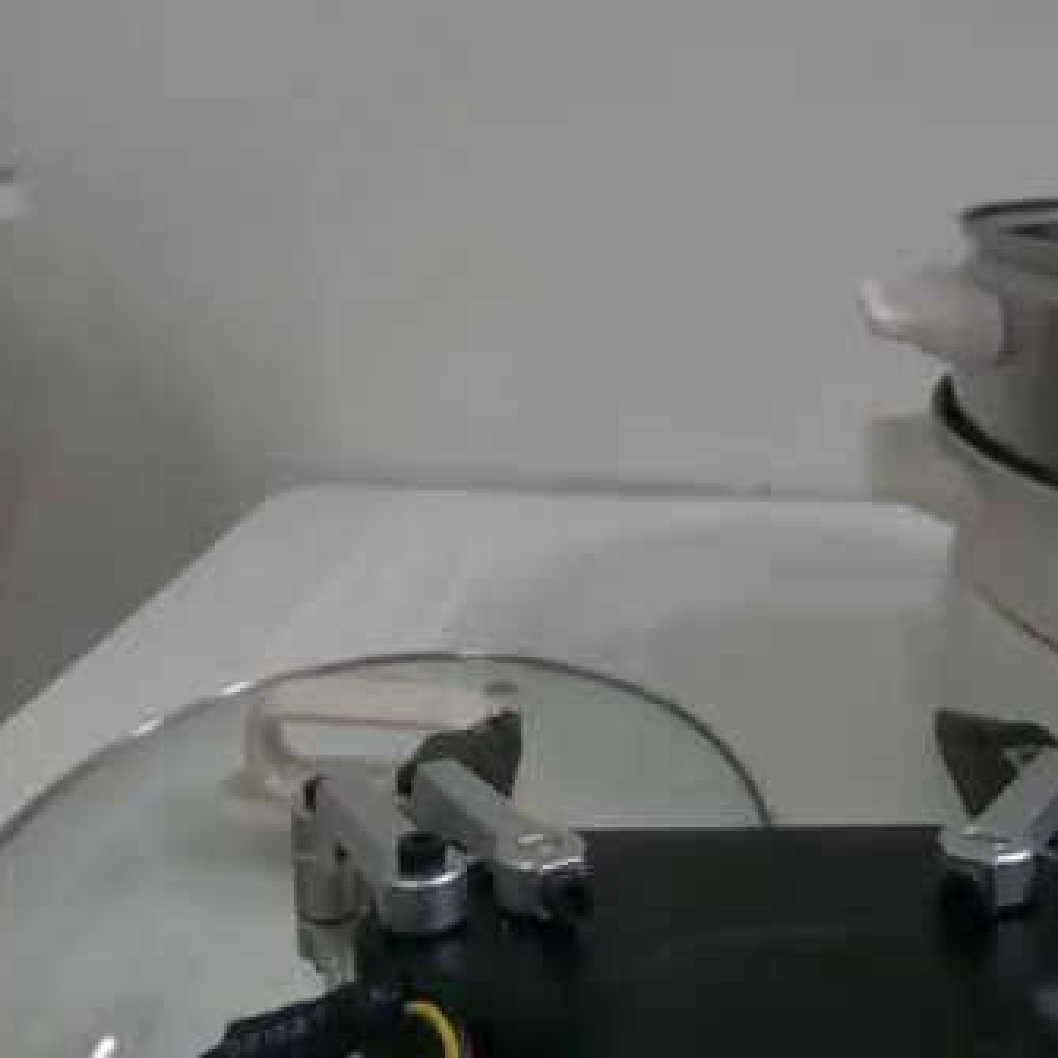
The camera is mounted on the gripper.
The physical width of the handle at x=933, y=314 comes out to 1.8in.
